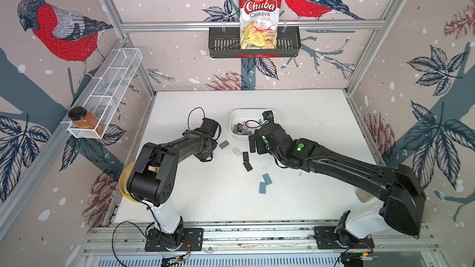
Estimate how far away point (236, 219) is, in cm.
79.1
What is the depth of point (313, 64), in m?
1.173
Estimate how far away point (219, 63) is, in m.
1.149
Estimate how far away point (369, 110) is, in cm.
110.3
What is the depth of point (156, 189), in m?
0.473
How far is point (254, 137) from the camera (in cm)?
72.4
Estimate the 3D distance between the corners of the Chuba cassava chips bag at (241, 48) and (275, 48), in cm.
14.8
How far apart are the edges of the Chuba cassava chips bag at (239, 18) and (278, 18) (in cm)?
16.3
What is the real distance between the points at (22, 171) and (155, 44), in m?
0.723
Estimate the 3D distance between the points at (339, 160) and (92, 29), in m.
0.974
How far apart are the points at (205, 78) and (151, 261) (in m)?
0.875
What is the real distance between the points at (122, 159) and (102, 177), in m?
0.154
